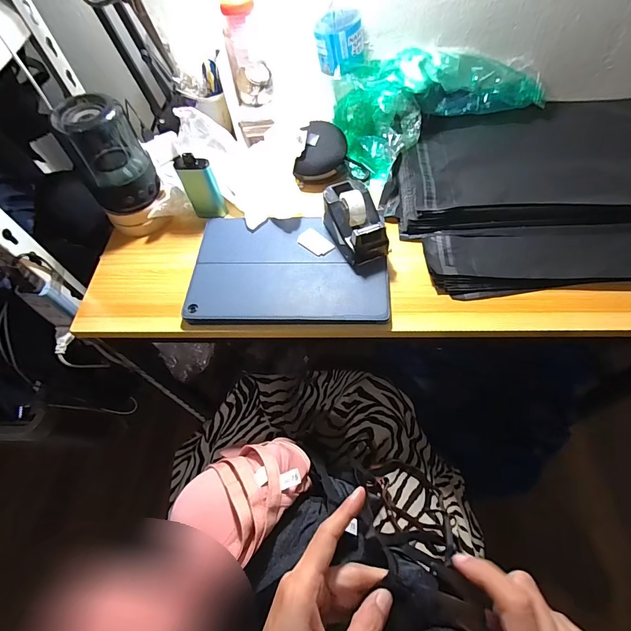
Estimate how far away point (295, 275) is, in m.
0.43
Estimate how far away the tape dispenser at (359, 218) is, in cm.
43.5
